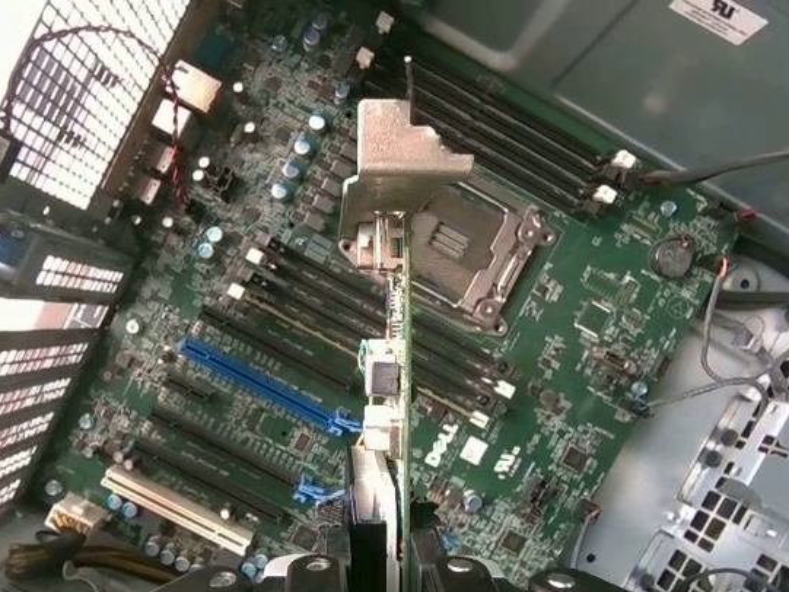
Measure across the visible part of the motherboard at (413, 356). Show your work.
Real span ≈ 29.4 cm
Endpoints: (136, 219), (616, 456)
Span in pixels = √((616 - 136)² + (456 - 219)²) = 535 px
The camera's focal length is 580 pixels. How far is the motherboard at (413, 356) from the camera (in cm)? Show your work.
Distance = focal length · real span / span in pixels = 580 · 29.4 / 535 = 31.9 cm
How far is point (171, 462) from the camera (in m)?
0.308
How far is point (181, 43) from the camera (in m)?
0.273
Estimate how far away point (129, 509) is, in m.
0.309
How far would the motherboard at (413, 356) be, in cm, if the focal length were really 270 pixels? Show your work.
Distance = focal length · real span / span in pixels = 270 · 29.4 / 535 = 14.8 cm
